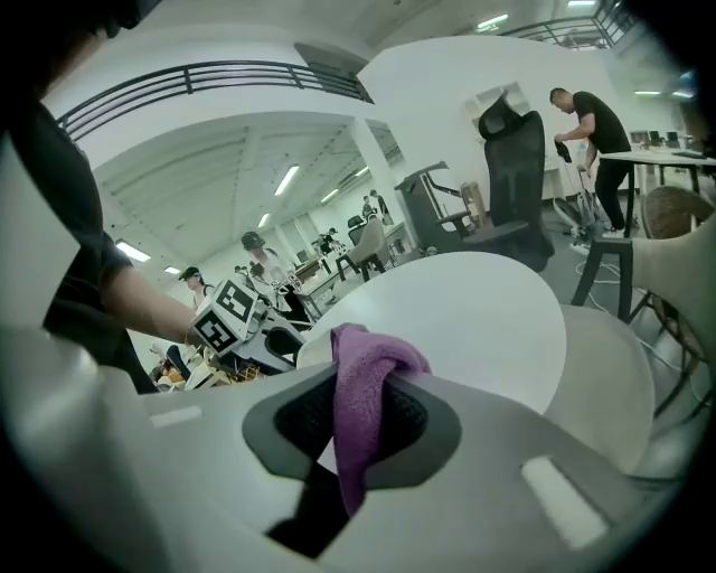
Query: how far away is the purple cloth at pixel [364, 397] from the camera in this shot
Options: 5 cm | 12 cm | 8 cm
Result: 8 cm
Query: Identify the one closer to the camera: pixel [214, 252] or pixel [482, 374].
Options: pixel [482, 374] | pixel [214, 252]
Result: pixel [482, 374]
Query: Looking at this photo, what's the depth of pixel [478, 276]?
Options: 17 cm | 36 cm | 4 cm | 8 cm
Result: 36 cm
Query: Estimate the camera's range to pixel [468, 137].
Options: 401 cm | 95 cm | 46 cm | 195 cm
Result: 195 cm
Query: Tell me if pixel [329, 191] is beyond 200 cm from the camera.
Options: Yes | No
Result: Yes
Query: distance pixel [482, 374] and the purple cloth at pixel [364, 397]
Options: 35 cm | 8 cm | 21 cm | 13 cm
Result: 21 cm
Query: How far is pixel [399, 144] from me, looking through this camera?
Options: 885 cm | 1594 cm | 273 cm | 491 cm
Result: 273 cm
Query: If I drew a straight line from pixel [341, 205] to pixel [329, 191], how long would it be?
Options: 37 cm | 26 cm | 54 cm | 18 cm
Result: 54 cm
